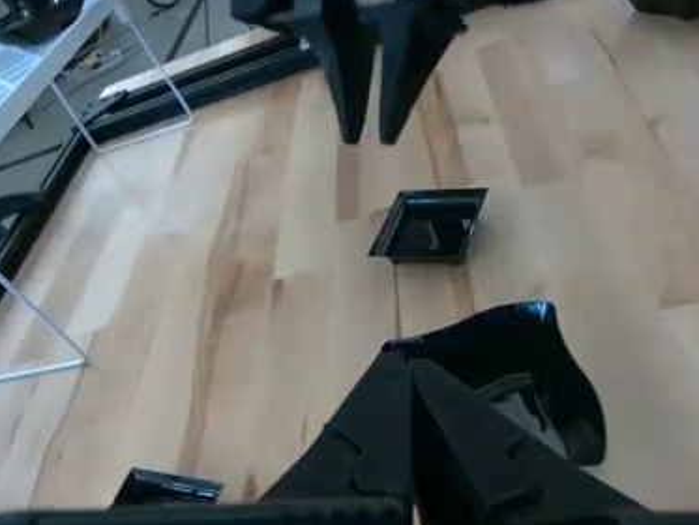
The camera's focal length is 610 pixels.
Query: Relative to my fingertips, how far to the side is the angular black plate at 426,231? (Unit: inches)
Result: 1.2 in right
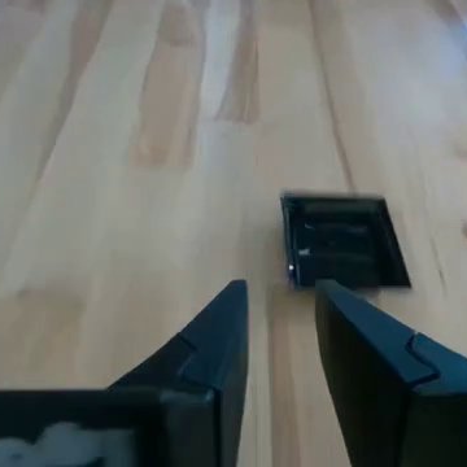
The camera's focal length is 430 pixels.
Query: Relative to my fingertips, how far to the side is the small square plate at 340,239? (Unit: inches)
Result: 1.5 in right
